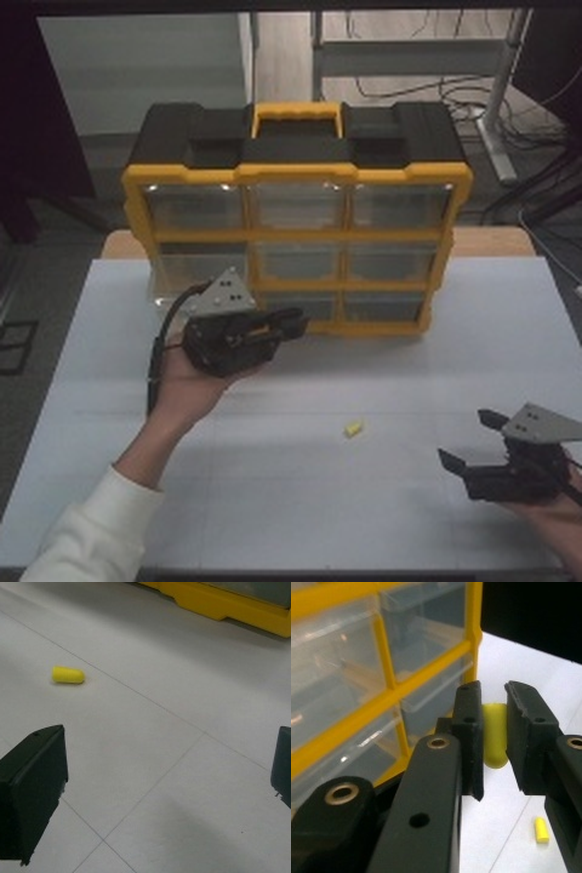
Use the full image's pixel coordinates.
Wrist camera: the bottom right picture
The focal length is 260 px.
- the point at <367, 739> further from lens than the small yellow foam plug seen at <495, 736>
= Yes
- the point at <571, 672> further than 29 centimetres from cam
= Yes
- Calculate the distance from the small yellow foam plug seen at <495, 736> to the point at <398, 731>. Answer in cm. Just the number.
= 19
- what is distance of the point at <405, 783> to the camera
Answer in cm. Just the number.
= 6
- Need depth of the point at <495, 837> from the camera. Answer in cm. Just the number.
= 26
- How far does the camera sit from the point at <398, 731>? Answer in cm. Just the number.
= 28
